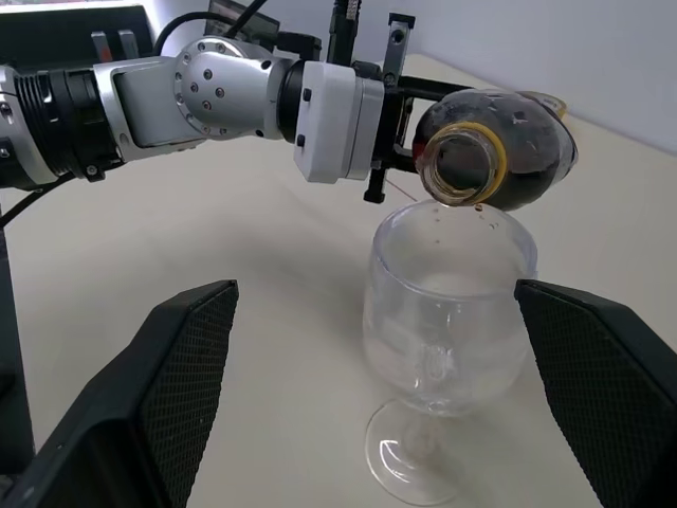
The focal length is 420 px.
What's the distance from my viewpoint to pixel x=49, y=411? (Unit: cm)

30 centimetres.

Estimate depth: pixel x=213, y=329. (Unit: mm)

86 millimetres.

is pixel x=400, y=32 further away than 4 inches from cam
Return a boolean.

True

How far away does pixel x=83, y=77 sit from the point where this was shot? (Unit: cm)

25 centimetres.

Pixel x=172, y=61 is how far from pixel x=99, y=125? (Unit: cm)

6 centimetres.

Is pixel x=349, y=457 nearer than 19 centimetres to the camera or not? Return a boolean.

False

